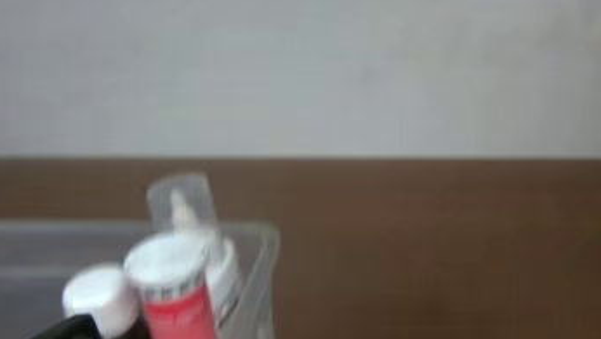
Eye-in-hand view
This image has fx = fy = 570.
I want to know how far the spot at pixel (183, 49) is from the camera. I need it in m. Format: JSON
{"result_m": 0.650}
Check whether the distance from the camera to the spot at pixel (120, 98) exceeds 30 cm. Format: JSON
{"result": true}
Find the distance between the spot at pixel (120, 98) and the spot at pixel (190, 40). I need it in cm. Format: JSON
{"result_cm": 11.6}
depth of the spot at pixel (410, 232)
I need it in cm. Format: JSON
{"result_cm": 50.1}
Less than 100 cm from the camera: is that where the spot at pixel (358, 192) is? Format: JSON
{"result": true}
